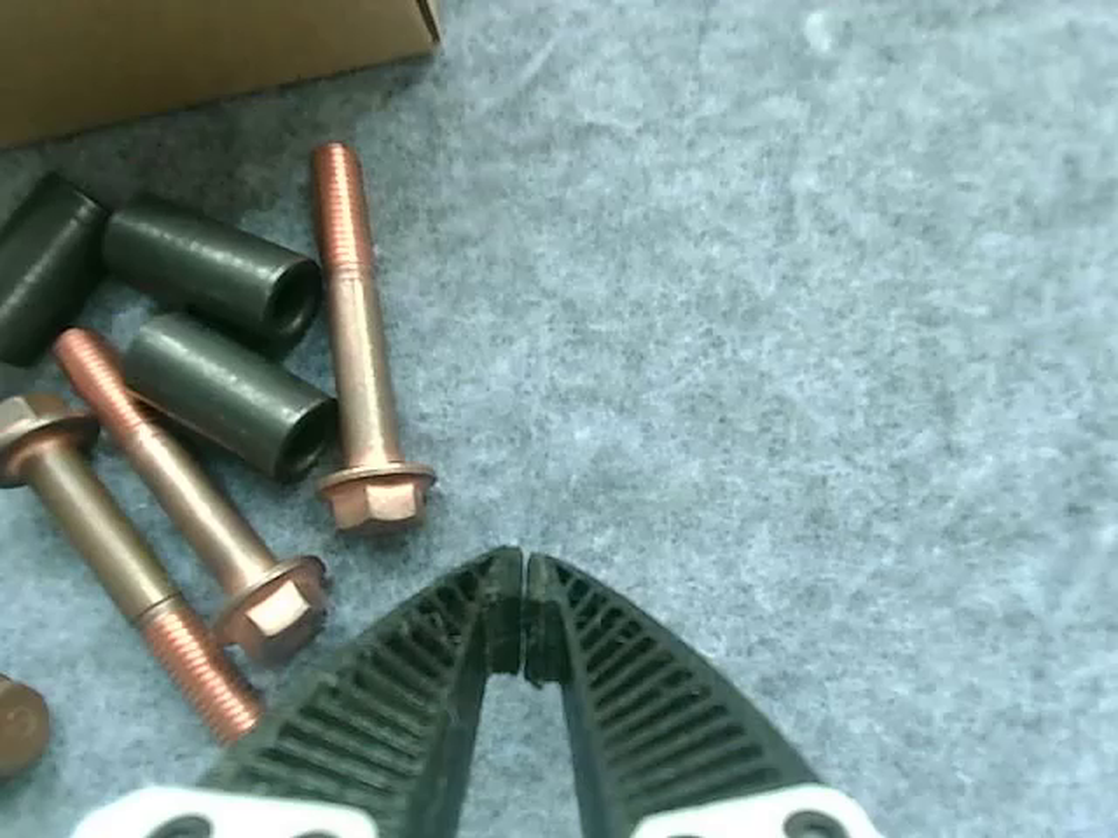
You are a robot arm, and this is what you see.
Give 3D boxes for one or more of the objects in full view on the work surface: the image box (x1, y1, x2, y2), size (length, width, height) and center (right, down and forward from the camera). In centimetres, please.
black metal sleeve: [124, 313, 337, 482]; [3.5, 1.6, 1.7]; [-5.7, -0.4, 14.2] cm
black metal sleeve: [103, 196, 321, 354]; [3.6, 1.8, 1.5]; [-6.3, -2.6, 14.7] cm

